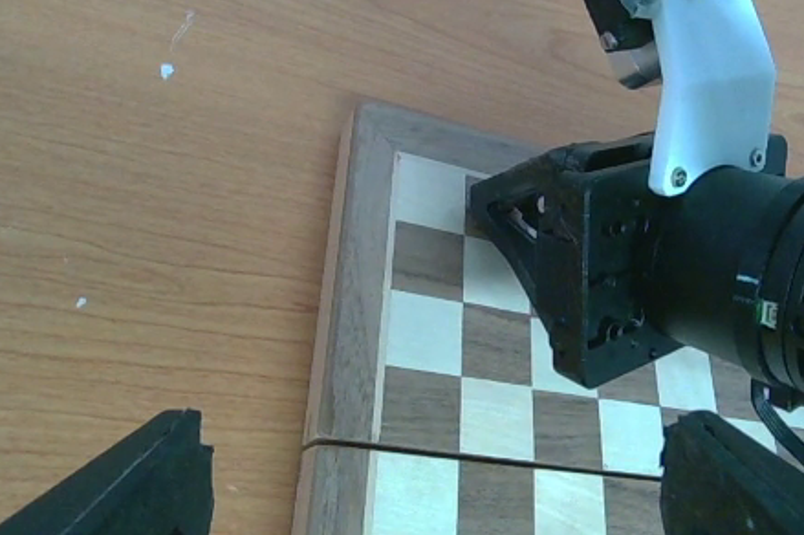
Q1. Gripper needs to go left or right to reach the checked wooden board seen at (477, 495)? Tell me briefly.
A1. Going by the photo, right.

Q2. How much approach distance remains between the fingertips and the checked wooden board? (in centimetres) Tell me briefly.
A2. 11.6 centimetres forward.

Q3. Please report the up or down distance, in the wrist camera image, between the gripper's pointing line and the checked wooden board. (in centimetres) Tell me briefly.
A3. 13.3 centimetres down.

